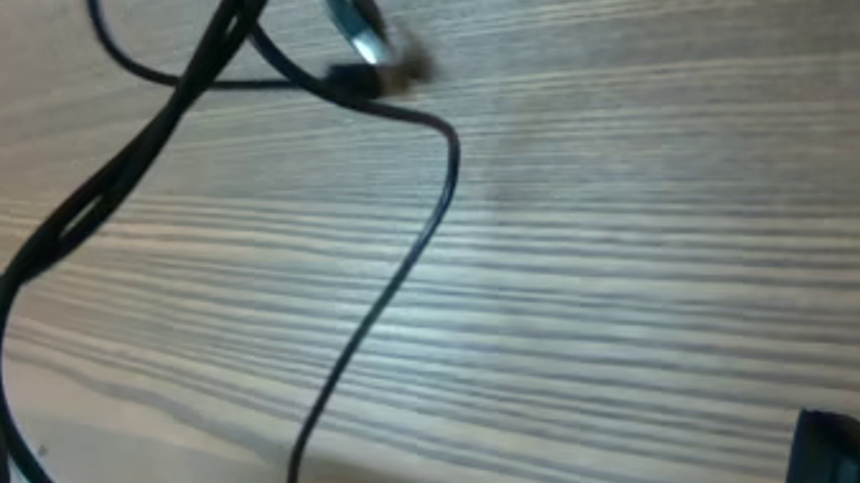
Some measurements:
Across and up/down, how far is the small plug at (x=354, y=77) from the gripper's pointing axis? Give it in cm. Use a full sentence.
The gripper should go 2.0 centimeters to the left and 2.5 centimeters down.
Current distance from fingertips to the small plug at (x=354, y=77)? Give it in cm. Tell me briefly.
Approximately 20.0 centimeters.
